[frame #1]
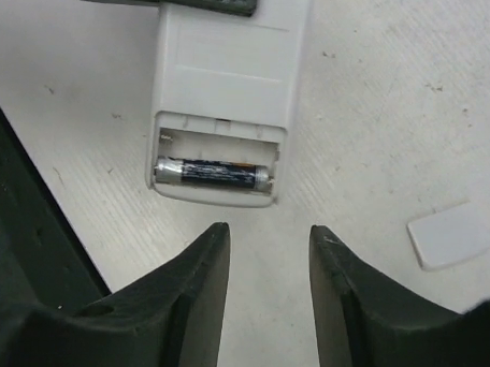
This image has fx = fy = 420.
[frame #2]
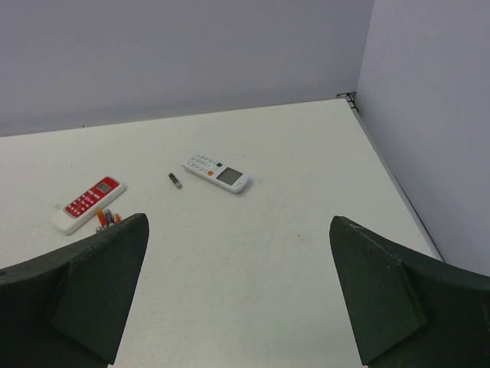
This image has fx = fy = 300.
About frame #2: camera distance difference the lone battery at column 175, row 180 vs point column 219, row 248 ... 103 mm.
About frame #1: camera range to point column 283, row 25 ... 146 mm.
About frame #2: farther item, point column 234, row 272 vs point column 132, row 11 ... Point column 132, row 11.
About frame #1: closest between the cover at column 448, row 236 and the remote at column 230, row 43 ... The remote.
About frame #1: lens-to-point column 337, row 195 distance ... 285 mm.
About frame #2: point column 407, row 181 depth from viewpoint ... 535 mm.
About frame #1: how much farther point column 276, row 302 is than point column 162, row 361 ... 213 mm.
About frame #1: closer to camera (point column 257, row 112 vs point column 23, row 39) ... Point column 257, row 112.
